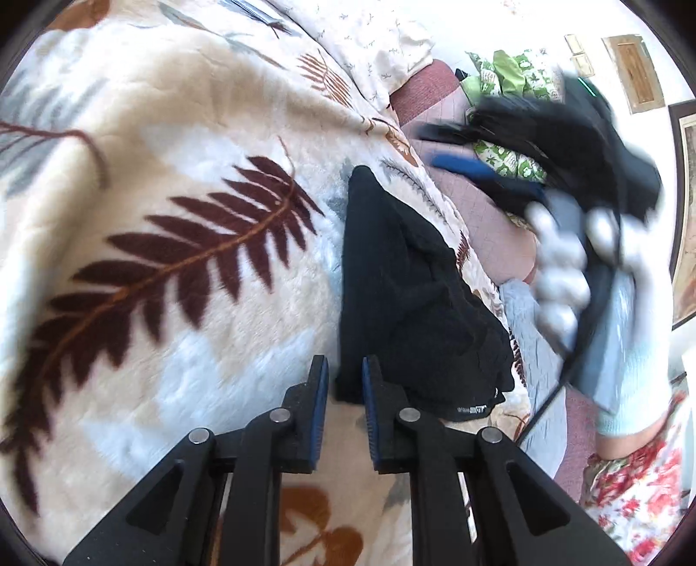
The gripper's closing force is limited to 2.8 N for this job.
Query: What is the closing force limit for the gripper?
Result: 2.8 N
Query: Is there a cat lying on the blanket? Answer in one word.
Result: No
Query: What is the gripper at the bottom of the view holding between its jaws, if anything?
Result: Nothing; its jaws are open.
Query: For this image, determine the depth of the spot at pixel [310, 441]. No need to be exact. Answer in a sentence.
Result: The depth of the spot at pixel [310, 441] is 7 centimeters.
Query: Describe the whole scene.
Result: A black folded cloth item lies on a cream blanket printed with brown and grey leaves. An open black gripper is in the foreground, and on the right a gloved hand holds another dark gripper-like device. Behind them are pink upholstery, a green and white patterned fabric and framed items on a white wall.
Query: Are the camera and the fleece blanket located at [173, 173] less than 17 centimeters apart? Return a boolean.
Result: true
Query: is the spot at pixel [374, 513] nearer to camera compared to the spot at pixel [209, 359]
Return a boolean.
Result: false
